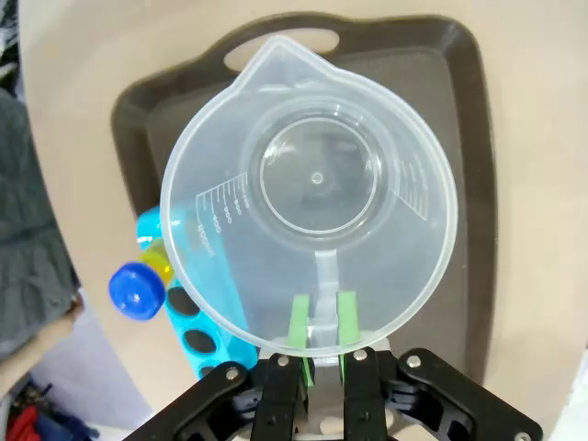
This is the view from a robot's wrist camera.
The spot at (411,400) appears at a camera distance of 3.7 inches.
The scene depth at the spot at (426,267) is 4.2 inches.
Between the spot at (311,220) and the spot at (274,386), the one that lies farther from the camera is the spot at (311,220).
The depth of the spot at (562,91) is 8.5 inches.
The camera sees the spot at (422,359) at a depth of 3.8 inches.
The photo places the spot at (101,390) at a depth of 67.7 inches.
